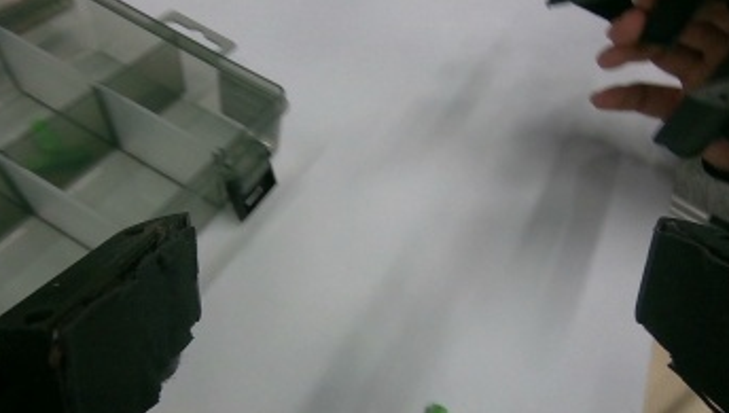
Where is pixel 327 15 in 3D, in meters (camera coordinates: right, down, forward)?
(-0.026, -0.133, 0.324)

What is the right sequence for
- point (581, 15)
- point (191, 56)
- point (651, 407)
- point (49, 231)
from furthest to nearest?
point (581, 15) → point (651, 407) → point (191, 56) → point (49, 231)

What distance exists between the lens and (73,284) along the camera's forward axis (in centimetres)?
6.6

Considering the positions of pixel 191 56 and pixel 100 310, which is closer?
pixel 100 310

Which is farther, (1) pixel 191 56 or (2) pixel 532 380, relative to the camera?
(1) pixel 191 56

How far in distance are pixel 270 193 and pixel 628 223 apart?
209 mm

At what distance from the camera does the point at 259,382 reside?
0.596 ft

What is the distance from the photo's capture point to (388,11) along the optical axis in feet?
1.12

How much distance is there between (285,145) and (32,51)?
11.8 cm

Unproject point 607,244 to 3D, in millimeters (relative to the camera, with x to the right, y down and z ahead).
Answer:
(138, 22, 257)

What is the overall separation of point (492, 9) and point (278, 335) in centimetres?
31.1

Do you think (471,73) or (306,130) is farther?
(471,73)

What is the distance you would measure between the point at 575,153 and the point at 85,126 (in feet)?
0.90

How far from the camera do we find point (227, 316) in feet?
0.64

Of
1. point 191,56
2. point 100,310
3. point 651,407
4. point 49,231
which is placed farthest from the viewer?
point 651,407

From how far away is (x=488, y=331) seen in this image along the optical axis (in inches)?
8.38

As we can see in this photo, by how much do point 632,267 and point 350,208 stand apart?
0.528ft

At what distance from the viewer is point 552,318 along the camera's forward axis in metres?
0.22

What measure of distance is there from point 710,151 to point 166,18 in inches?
12.20

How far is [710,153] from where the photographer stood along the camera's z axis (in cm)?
26.0

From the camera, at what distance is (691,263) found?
0.07 meters

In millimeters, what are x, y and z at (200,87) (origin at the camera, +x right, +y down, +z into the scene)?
(-86, -62, 244)

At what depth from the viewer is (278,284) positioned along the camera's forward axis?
206 millimetres
